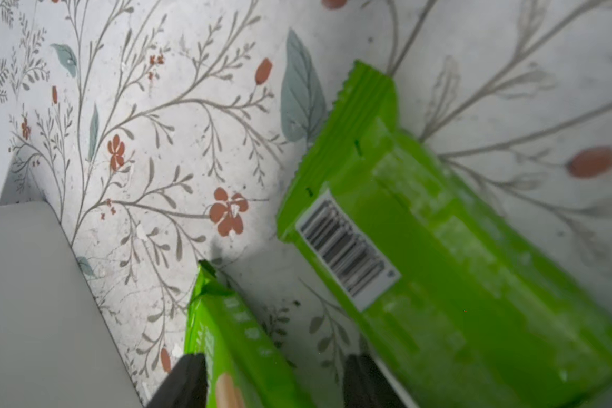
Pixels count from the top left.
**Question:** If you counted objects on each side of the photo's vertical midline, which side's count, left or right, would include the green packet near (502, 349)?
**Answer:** Right

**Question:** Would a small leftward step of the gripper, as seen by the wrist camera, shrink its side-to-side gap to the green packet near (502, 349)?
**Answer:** No

